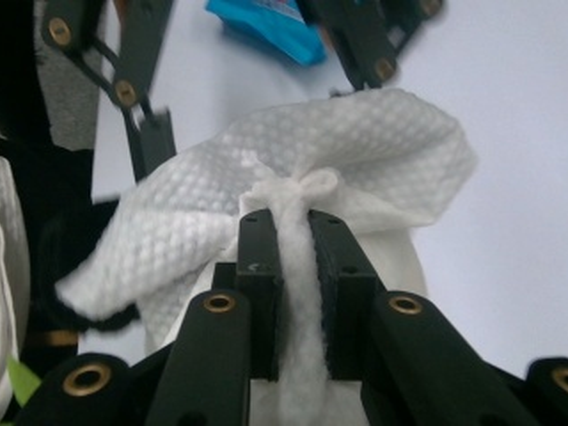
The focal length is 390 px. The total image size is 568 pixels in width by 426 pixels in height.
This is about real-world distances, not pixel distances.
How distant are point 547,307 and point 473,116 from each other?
0.165 m

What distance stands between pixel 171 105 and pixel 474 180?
0.818 ft

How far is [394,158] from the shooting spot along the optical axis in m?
0.108

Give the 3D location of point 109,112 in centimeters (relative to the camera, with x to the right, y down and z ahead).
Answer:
(-14.3, -8.2, 30.2)

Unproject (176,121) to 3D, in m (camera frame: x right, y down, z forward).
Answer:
(-0.087, -0.074, 0.306)

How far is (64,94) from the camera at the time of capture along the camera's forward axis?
1172 millimetres

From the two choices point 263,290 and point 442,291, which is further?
point 442,291

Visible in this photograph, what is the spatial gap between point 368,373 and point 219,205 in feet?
0.167

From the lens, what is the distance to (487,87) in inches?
14.31

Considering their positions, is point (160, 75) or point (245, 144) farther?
point (160, 75)

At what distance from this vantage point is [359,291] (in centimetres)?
7.2

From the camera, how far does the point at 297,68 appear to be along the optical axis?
0.348 meters

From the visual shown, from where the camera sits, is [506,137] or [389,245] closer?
[389,245]

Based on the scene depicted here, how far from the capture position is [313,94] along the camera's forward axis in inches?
13.18

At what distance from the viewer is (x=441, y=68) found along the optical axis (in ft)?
1.214

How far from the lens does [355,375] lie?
0.076 metres

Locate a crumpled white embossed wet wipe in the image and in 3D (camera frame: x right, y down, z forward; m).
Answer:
(318, 167), at (0.009, -0.012, 0.105)

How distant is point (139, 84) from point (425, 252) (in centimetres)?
22.6
